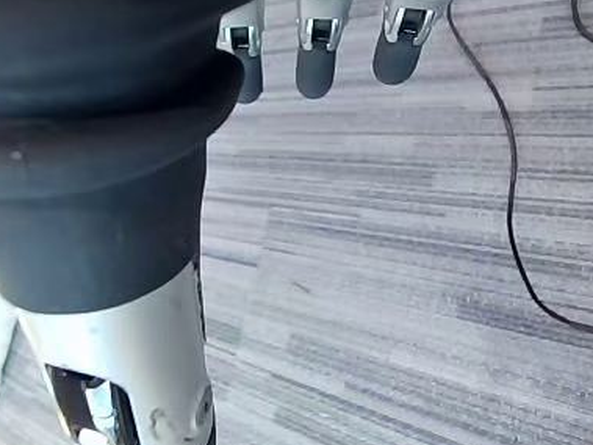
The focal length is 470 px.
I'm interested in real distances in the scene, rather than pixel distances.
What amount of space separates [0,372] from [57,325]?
121.7 centimetres

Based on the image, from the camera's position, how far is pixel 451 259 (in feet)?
2.174

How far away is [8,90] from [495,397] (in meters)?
0.665

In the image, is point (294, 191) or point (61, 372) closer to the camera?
point (61, 372)

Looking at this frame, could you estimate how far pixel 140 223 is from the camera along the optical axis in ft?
0.213

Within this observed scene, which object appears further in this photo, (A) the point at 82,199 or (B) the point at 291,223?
(B) the point at 291,223

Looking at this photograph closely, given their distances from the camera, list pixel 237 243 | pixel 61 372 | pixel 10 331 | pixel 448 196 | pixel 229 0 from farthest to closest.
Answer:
pixel 10 331 → pixel 237 243 → pixel 448 196 → pixel 61 372 → pixel 229 0

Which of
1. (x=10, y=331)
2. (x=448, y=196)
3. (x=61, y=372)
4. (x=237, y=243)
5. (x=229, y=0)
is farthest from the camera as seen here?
(x=10, y=331)

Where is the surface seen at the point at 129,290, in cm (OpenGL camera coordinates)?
(-2.5, -1.0, -6.9)

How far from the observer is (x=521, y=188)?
2.098 feet

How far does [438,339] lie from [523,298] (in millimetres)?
113

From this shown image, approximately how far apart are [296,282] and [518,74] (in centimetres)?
43.4

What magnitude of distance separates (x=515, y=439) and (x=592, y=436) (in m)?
0.077

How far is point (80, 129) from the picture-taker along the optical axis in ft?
0.171

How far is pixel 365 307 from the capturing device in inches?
27.60

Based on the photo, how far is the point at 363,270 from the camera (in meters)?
0.715

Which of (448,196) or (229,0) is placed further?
(448,196)

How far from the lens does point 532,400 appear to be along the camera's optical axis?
599 millimetres

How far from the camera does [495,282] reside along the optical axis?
2.085ft

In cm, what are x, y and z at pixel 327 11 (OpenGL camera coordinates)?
(1.0, 6.8, -15.0)

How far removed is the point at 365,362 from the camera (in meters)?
0.687

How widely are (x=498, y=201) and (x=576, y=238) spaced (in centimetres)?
9.5

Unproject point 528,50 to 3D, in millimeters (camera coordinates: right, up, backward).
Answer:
(315, 236, -669)
